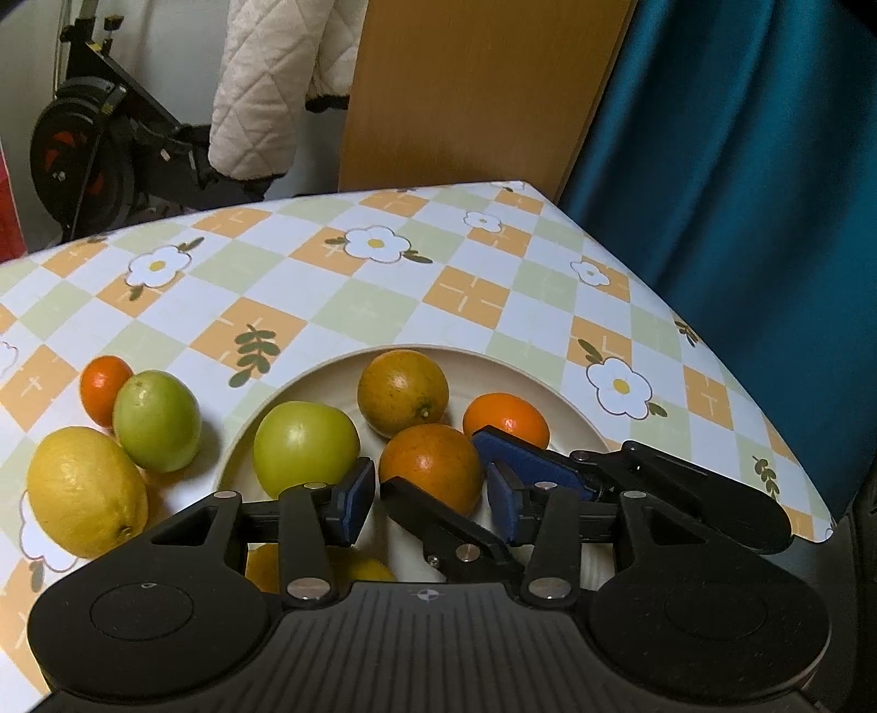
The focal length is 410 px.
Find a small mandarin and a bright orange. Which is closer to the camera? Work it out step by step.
Small mandarin: at (505, 417), depth ~ 18.8 cm
Bright orange: at (431, 467), depth ~ 15.4 cm
Comparison: 15.4 < 18.8
Answer: bright orange
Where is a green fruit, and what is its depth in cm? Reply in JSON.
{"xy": [305, 450], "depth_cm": 14.9}
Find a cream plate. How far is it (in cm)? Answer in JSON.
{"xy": [568, 423], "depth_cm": 21.0}
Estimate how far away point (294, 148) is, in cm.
62.7
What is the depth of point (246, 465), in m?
0.16
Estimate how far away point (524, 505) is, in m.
0.11
